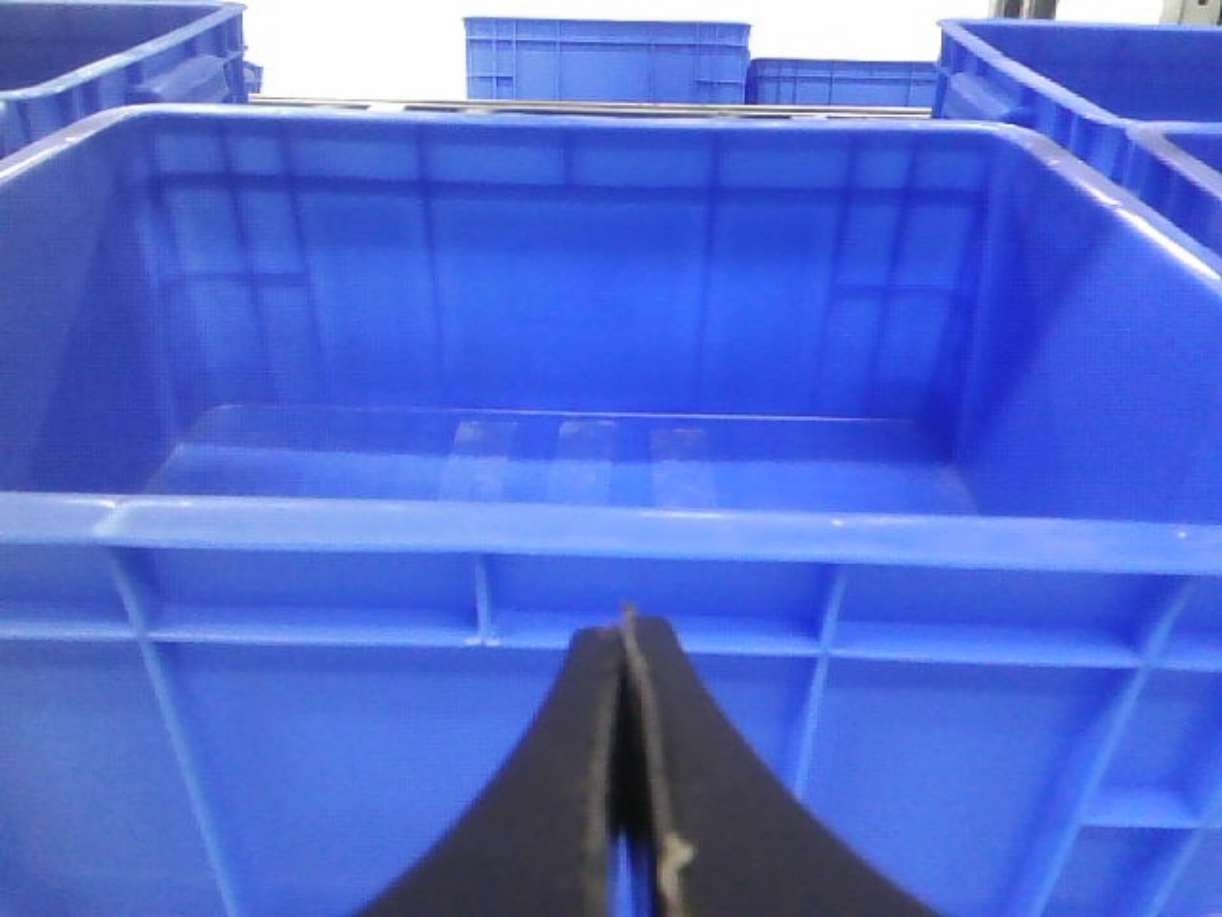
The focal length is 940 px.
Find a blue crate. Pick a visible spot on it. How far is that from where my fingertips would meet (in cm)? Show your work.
Where the fingertips would meet: pixel (629, 694), depth ~ 11.7 cm
Blue crate: pixel (520, 58), depth ~ 141.6 cm
Ahead = object depth - fingertip depth = 141.6 - 11.7 = 129.9 cm
Right of the fingertips ~ -13.0 cm
Down from the fingertips ~ -59.9 cm
Total distance = sqrt(ahead**2 + right**2 + down**2) = sqrt(129.9**2 + (-13.0)**2 + (-59.9)**2) = 143.6 cm
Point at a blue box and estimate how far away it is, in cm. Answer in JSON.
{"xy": [778, 81], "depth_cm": 149.9}
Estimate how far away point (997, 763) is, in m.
0.210
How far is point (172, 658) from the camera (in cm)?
19.4
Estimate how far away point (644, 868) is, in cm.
8.9
